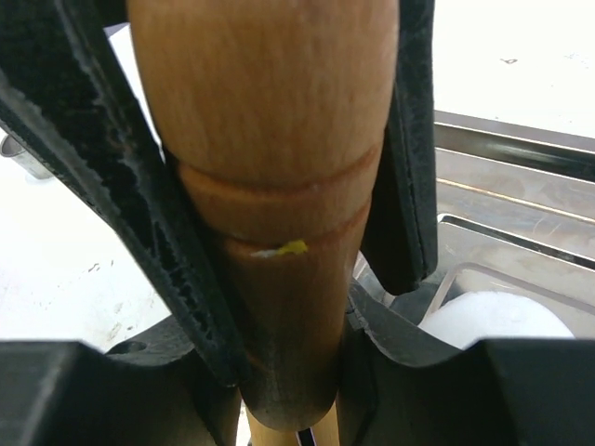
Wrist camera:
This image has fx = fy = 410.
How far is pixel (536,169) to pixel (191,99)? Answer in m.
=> About 0.227 m.
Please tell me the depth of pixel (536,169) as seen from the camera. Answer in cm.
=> About 21.7 cm.
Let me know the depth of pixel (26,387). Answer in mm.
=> About 31 mm.
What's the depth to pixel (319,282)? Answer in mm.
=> About 61 mm.
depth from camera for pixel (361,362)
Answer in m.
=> About 0.084 m.
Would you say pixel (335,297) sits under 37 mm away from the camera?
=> No.
